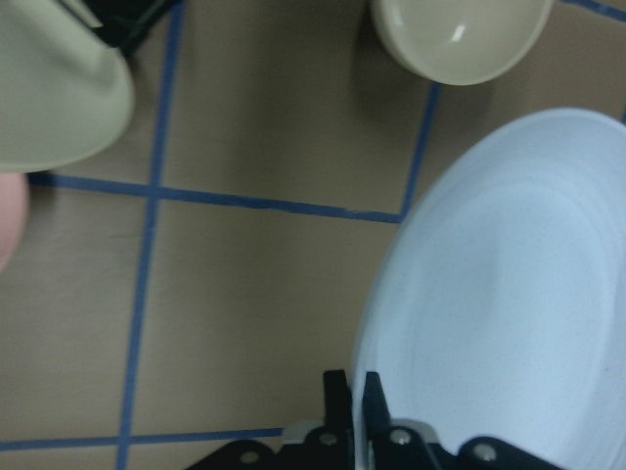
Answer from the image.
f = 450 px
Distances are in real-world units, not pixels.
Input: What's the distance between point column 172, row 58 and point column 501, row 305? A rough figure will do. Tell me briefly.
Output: 31 centimetres
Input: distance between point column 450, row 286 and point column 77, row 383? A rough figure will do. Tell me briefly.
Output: They're about 36 centimetres apart.
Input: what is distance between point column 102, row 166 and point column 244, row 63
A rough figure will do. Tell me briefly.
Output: Roughly 14 centimetres.
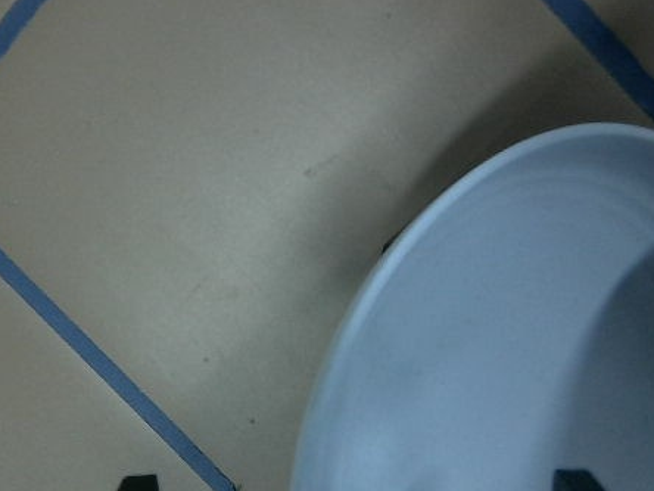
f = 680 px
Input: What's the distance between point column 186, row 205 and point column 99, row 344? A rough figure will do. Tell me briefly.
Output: 8 centimetres
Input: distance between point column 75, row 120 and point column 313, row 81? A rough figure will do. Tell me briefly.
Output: They're about 10 centimetres apart.
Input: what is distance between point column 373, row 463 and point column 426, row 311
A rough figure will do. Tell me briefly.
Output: Roughly 5 centimetres.
